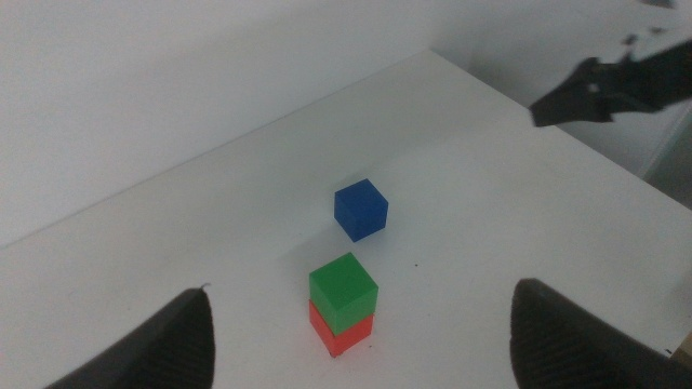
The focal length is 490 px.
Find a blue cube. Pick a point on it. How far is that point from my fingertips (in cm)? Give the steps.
Where the fingertips would meet: at (366, 314), depth: about 11.9 cm
Blue cube: at (361, 205), depth: about 60.2 cm
Forward = object depth - fingertip depth = 60.2 - 11.9 = 48.3 cm
Right of the fingertips: about 0.9 cm
Down from the fingertips: about -1.8 cm
Distance = sqrt(forward^2 + right^2 + down^2) = sqrt(48.3^2 + 0.9^2 + (-1.8)^2) = 48.3 cm
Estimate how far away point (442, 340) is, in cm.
53.9
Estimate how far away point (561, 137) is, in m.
0.744
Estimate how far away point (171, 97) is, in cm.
64.7
